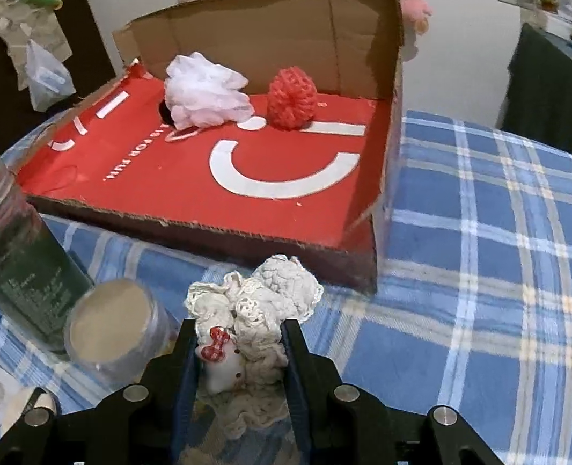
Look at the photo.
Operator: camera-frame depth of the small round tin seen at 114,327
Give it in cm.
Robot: 10.1 centimetres.
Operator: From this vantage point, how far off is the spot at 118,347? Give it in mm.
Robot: 95 millimetres.
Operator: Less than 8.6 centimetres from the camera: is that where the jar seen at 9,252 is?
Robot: No.
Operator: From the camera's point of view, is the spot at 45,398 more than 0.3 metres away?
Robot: No.
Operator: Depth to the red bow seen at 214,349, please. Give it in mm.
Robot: 97 millimetres.
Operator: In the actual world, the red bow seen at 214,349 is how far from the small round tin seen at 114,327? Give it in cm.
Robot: 3.7 centimetres.
